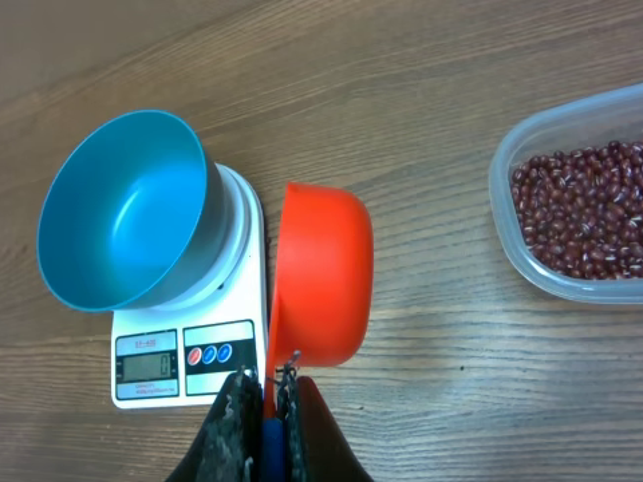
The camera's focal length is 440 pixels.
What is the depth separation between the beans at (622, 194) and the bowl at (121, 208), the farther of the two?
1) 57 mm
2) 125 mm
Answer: 2
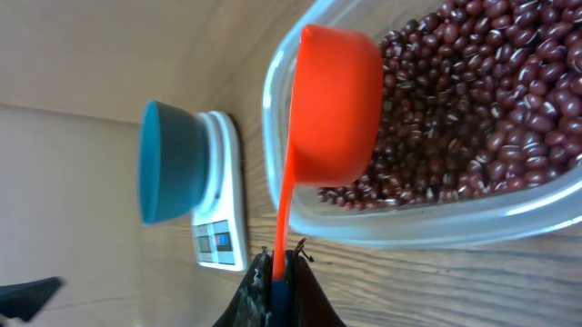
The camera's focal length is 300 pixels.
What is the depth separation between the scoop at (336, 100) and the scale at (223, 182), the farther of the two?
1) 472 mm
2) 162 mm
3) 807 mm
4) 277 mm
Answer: 4
